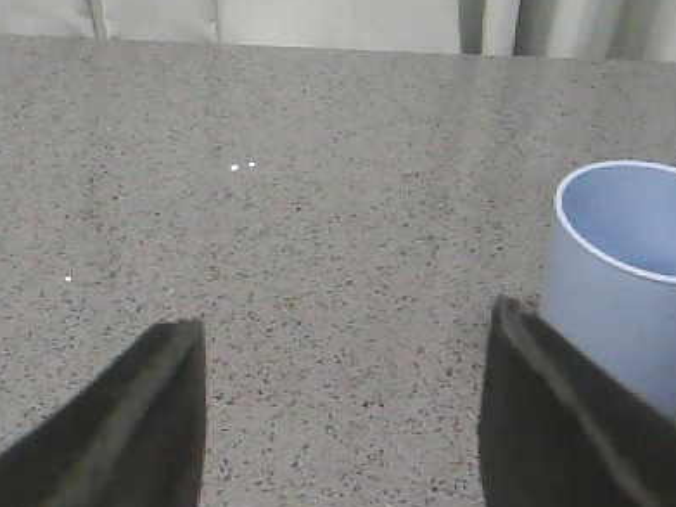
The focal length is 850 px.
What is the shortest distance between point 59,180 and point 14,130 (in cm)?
7.2

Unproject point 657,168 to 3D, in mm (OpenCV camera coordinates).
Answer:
(132, -35, 350)

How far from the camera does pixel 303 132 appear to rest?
1.857 ft

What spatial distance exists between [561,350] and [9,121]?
1.729 ft

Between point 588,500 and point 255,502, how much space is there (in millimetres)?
274

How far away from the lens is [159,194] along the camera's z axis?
0.502 meters

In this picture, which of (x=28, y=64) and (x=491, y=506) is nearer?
(x=491, y=506)

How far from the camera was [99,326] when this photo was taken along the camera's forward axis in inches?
16.33

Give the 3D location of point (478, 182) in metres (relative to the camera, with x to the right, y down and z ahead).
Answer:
(0.088, -0.044, 0.527)

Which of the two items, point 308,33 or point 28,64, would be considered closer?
point 28,64

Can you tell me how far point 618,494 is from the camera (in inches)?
3.12

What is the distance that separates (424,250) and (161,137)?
0.646 ft

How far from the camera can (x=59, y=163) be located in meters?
0.524

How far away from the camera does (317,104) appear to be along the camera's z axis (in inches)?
23.49

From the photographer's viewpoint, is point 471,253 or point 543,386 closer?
point 543,386

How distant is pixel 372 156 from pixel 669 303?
278 mm

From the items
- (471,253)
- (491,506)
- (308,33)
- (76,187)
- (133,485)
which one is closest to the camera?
(133,485)

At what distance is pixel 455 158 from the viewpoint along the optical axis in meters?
0.549

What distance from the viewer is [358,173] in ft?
1.738

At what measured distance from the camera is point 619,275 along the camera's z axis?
0.980 feet

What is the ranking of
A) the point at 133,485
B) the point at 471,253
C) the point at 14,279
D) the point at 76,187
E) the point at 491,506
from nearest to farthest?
the point at 133,485, the point at 491,506, the point at 14,279, the point at 471,253, the point at 76,187

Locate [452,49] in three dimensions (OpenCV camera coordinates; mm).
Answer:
(93, -166, 679)

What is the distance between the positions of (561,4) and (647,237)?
1.200ft
